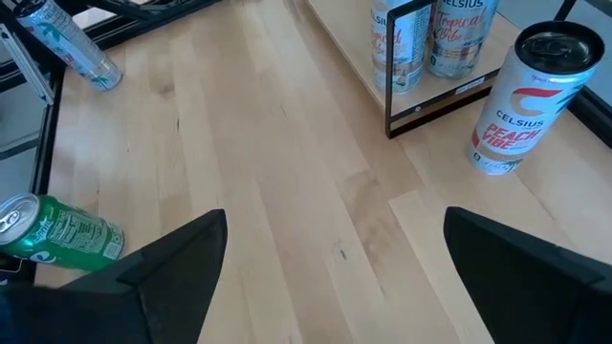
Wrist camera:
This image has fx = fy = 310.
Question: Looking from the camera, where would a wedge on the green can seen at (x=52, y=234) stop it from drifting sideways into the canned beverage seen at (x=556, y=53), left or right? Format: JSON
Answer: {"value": "right"}

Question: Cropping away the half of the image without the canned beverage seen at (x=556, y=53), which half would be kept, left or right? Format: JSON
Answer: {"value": "right"}

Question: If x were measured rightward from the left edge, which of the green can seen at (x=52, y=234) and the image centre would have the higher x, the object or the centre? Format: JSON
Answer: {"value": "the centre"}

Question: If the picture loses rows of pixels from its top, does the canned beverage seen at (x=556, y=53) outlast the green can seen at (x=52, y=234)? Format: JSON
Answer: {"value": "no"}

